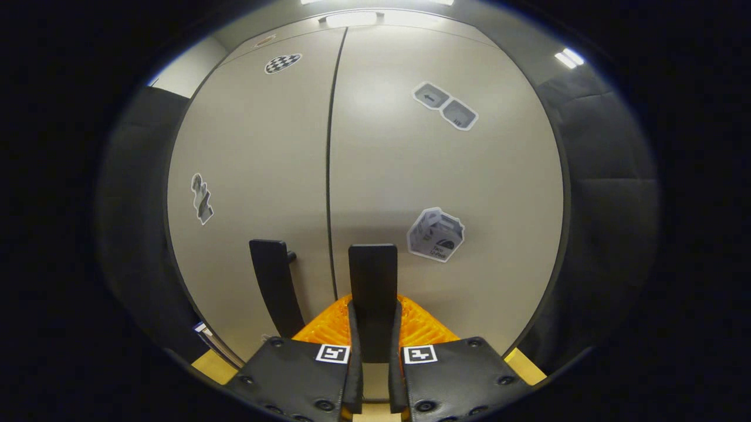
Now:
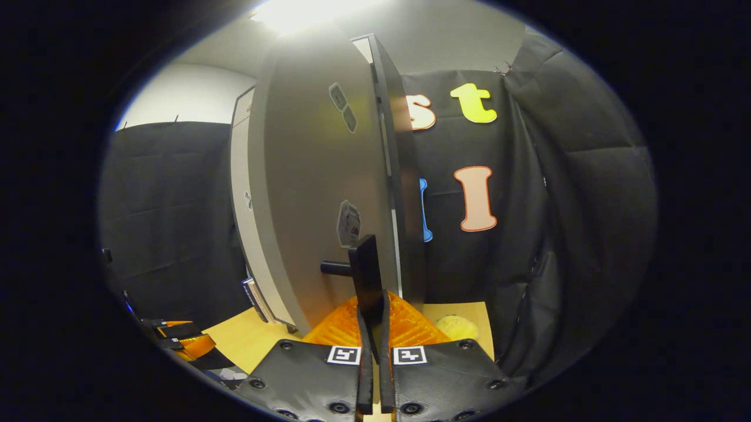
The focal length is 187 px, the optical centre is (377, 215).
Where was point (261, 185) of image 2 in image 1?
moved
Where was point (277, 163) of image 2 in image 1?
moved
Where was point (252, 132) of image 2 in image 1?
moved
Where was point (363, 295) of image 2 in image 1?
on the gripper
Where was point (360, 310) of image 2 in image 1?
on the gripper
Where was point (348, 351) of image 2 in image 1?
on the gripper
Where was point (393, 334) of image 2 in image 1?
on the gripper
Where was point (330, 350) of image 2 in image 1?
on the gripper
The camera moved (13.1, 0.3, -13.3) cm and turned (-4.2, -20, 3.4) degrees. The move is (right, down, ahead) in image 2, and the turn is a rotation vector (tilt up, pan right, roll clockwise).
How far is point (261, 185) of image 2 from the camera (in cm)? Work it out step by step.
Same point in image 1: it moved, so can't triangulate
Estimated depth ≈ 8.3 cm
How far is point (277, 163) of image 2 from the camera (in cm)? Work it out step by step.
Same point in image 1: it moved, so can't triangulate
Estimated depth ≈ 8.8 cm
